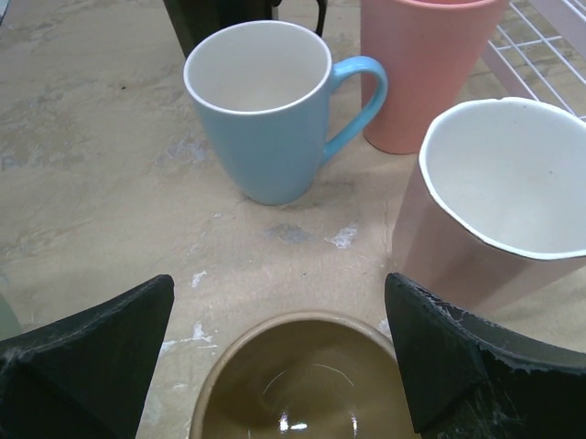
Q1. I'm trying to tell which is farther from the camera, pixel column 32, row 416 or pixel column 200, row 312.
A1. Pixel column 200, row 312, it's more distant.

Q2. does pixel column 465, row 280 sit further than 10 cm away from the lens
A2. yes

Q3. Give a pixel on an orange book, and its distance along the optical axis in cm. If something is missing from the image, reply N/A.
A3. N/A

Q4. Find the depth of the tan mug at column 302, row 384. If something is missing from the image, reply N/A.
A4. I'd say 19.2 cm.

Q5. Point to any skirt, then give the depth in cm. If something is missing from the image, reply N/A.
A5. N/A

